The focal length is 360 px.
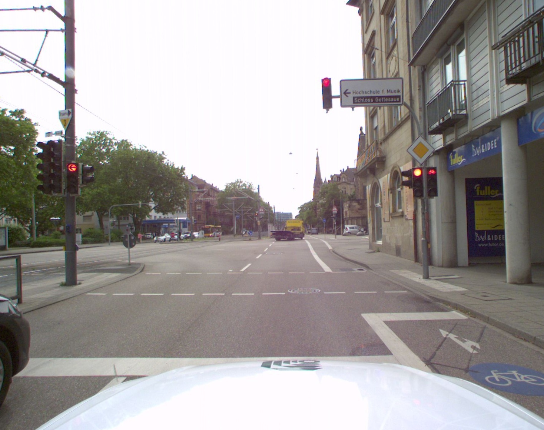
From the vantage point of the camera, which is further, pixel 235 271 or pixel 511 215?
pixel 235 271

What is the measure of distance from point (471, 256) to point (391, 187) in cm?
521

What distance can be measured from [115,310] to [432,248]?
10.2 metres

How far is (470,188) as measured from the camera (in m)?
12.0

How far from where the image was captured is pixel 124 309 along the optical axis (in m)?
6.83

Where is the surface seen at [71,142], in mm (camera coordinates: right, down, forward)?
(-5335, -1892, 9828)

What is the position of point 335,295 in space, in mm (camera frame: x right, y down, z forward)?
(1380, 1746, 7751)

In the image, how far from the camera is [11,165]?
114 feet

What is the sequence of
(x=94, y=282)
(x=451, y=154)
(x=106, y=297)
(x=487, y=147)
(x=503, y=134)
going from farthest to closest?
(x=451, y=154), (x=94, y=282), (x=487, y=147), (x=503, y=134), (x=106, y=297)

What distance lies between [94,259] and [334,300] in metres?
16.5

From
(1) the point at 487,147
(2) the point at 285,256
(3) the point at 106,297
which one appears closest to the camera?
(3) the point at 106,297

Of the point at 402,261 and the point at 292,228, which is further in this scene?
the point at 292,228

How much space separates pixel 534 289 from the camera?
723 centimetres

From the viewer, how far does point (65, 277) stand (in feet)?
37.4

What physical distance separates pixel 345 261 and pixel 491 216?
20.7 ft

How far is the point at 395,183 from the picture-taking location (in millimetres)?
16540

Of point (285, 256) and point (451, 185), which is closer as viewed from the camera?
point (451, 185)

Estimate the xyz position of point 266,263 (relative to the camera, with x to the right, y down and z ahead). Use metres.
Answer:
(-0.22, 2.12, 15.89)

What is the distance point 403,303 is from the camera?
22.3ft

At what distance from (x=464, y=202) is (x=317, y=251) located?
40.1ft

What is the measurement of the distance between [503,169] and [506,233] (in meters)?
1.50

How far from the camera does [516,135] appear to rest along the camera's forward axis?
8.23 meters

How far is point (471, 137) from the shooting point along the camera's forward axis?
10.9 metres
